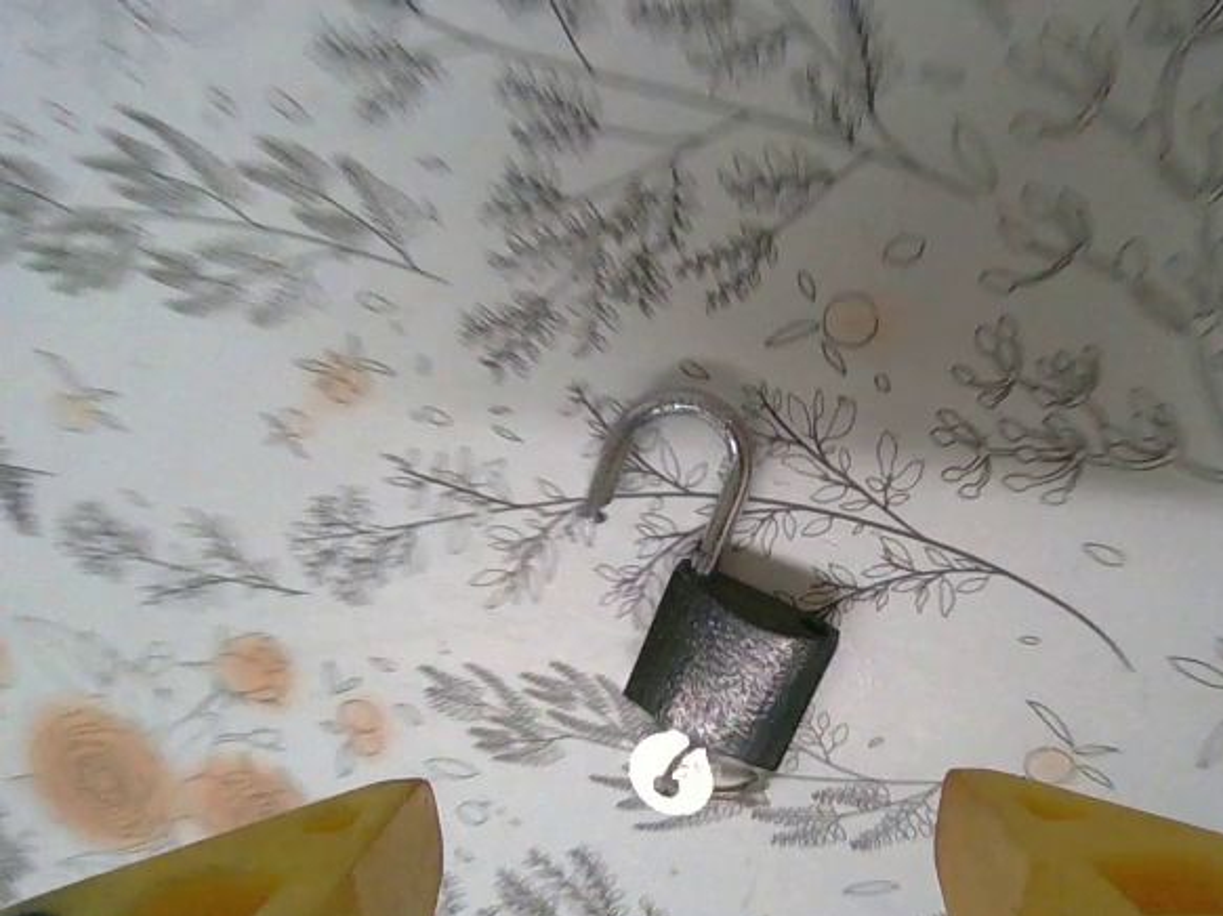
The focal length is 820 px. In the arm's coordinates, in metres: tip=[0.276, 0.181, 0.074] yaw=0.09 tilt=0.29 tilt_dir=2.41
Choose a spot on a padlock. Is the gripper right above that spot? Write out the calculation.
Padlock: at (732, 667)
Going straight down, the gripper lands at: (742, 645)
Gap right in the image ≈ -0.001 m
Gap up in the image ≈ -0.005 m
Image right, in the arm's axes = (cos(yaw), sin(yaw)) = (cos(0.09), sin(0.09)) = (0.996, 0.090)
Image up, in the arm's axes = (-sin(yaw), cos(yaw)) = (-0.090, 0.996)
Move = gap right × image right + gap up × image up = -0.001 × (0.996, 0.090) + (-0.005) × (-0.090, 0.996) = (-0.001, -0.005) m
Target = tip + move = (0.276, 0.181) + (-0.001, -0.005) = (0.275, 0.176) m
Length of the move = √((-0.001)² + (-0.005)²) = 0.005 m
Lined up (within 0.02 m)? 0.005 < 0.02, so yes
